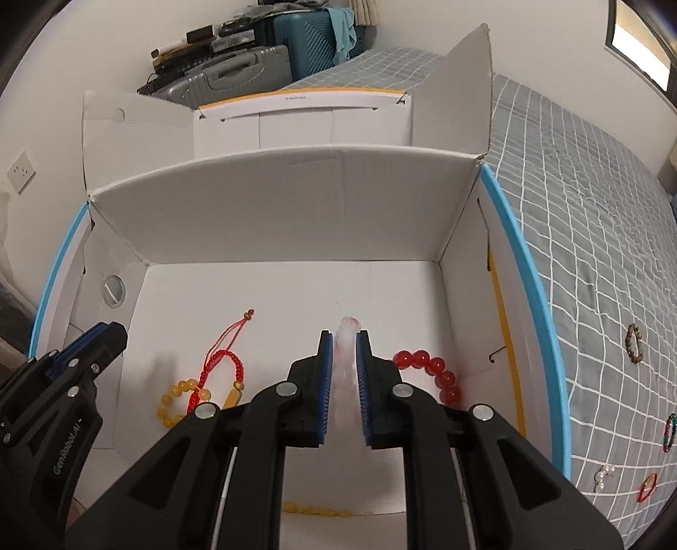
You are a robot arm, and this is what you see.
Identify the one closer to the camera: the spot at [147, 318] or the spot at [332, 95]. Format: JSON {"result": "spot at [147, 318]"}
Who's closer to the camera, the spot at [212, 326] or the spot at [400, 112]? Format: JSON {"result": "spot at [212, 326]"}
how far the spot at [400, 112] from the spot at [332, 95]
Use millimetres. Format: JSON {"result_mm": 102}
